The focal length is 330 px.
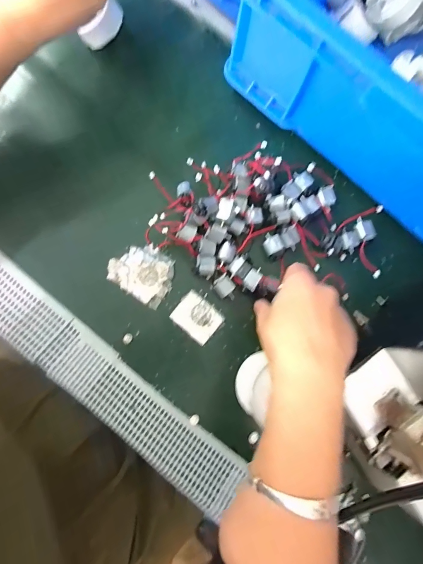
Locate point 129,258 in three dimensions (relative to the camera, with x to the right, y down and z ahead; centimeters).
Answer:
(-8.6, -2.5, 34.4)

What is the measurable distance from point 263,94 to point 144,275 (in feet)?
0.804

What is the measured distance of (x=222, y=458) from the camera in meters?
0.323

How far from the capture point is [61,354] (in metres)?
0.323

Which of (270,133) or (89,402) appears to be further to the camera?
(270,133)

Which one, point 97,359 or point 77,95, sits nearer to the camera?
point 97,359

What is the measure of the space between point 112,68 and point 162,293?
287 millimetres

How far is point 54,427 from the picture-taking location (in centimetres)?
34.4

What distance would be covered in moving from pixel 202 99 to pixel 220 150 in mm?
64

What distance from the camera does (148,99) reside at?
1.278 ft

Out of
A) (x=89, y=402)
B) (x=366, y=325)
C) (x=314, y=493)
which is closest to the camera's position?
(x=314, y=493)

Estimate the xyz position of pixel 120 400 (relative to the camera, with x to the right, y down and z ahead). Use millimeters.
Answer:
(-88, 114, 322)

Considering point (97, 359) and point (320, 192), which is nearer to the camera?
point (97, 359)

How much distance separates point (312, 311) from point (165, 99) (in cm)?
30.9

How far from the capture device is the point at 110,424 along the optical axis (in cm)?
31.6

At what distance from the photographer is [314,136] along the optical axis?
0.362 meters

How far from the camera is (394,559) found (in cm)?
36.3

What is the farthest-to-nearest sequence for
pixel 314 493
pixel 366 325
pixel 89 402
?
pixel 366 325
pixel 89 402
pixel 314 493

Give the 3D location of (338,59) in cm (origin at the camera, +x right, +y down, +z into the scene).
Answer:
(10.7, -18.7, 26.7)

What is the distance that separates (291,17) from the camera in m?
0.264

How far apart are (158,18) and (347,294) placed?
15.71 inches

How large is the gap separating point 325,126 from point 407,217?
0.426ft

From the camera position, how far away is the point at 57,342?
32.5 cm
